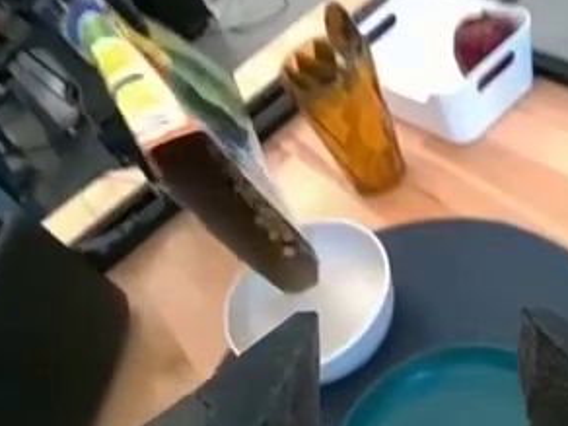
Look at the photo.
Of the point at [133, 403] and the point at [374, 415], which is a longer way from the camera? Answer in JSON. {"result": "point at [133, 403]"}
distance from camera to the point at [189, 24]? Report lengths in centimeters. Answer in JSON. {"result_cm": 308.4}
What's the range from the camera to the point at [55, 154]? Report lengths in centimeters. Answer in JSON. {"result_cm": 254.8}
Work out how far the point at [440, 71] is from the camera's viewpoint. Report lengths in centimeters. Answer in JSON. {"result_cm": 75.7}
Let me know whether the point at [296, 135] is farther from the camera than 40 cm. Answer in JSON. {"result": true}
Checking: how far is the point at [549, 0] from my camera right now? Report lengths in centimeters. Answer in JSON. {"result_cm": 206.8}
